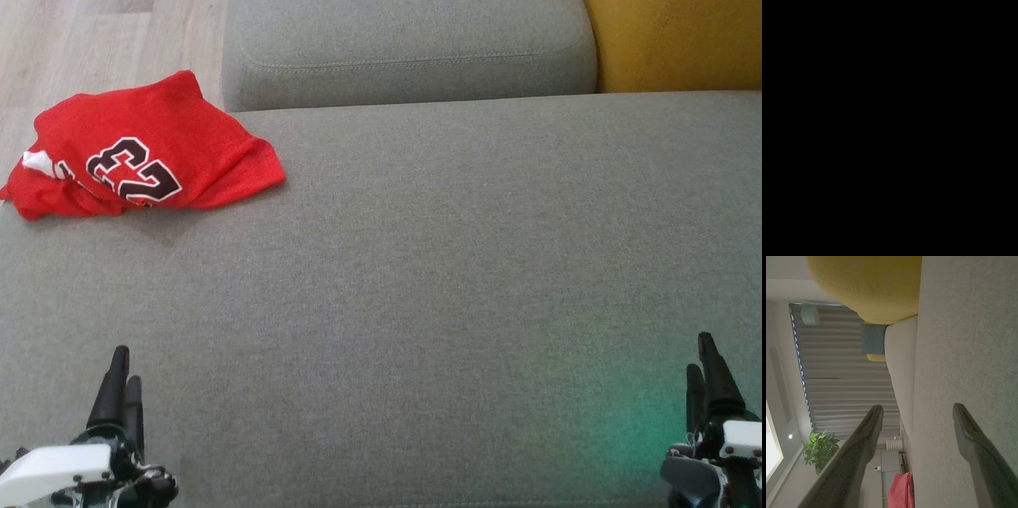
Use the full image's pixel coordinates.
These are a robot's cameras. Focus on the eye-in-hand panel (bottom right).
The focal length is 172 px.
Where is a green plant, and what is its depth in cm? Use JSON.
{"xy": [820, 450], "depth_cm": 330.7}
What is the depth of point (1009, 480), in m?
0.059
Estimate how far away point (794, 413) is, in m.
3.688
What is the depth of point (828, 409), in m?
3.976
